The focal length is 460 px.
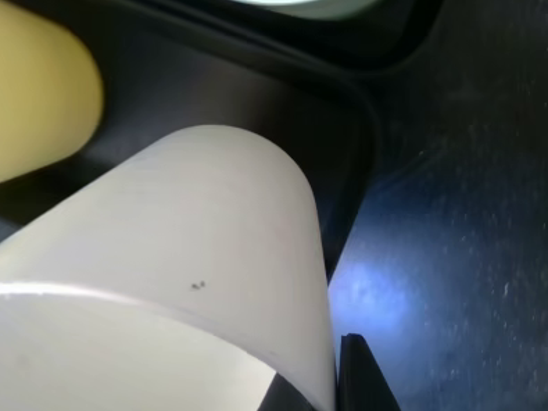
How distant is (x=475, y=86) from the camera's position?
0.15 m

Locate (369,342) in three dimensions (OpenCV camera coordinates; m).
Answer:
(0.039, 0.055, 0.181)

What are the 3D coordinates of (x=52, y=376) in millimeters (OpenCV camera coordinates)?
(-43, 34, 95)

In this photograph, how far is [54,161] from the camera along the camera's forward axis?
18.7 centimetres

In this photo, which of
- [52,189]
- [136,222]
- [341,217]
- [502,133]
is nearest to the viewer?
[136,222]

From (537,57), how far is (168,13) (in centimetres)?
13.4

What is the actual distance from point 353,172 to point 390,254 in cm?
3.5

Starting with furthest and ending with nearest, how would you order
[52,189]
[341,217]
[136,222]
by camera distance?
[52,189] → [341,217] → [136,222]

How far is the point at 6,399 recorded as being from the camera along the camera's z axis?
0.09m

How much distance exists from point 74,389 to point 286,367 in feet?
0.17

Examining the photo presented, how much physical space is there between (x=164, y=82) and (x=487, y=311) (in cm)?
15.3

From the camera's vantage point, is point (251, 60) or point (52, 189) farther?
point (52, 189)

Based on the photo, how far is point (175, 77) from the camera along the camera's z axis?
0.18 metres

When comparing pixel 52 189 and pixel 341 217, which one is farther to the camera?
pixel 52 189

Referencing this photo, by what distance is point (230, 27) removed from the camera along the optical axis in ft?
0.56

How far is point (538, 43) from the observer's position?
0.466 ft

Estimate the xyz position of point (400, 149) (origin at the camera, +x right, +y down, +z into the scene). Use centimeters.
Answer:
(4.6, -2.0, 16.0)

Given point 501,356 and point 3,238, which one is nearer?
point 501,356

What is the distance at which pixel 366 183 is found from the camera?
16.8 cm

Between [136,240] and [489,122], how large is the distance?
131 millimetres

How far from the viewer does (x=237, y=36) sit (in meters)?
0.17

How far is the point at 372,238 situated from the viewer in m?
0.17

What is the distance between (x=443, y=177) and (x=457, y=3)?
0.196ft
